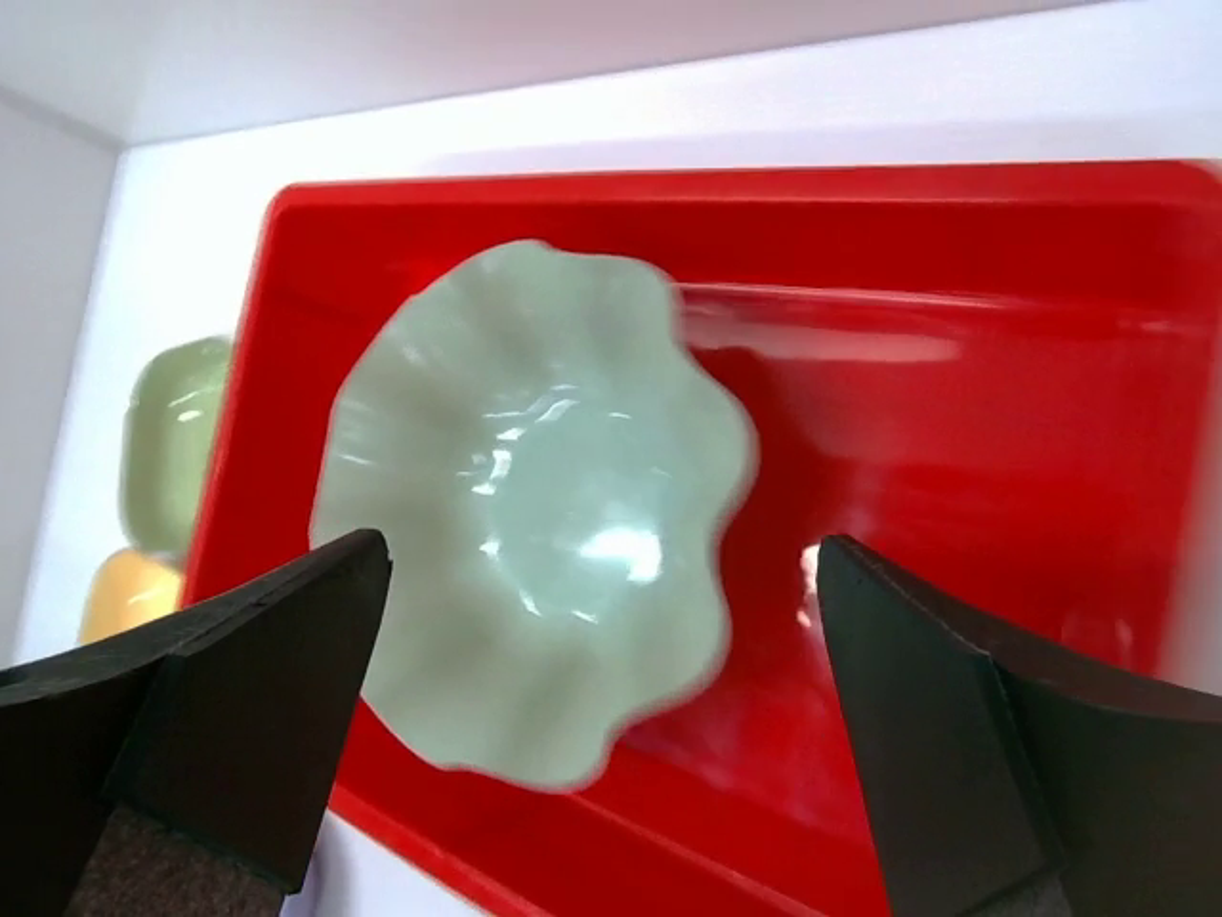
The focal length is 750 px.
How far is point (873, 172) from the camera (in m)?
0.247
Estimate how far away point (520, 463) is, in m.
0.375
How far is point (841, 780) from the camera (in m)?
0.296
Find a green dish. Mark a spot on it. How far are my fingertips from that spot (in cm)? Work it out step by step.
Where the fingertips would meet: at (598, 549), depth ~ 14.9 cm
Green dish: at (180, 390), depth ~ 54.2 cm
Ahead = object depth - fingertip depth = 54.2 - 14.9 = 39.3 cm
Right of the fingertips ~ -32.1 cm
Down from the fingertips ~ -6.5 cm
Distance = sqrt(ahead**2 + right**2 + down**2) = sqrt(39.3**2 + (-32.1)**2 + (-6.5)**2) = 51.2 cm
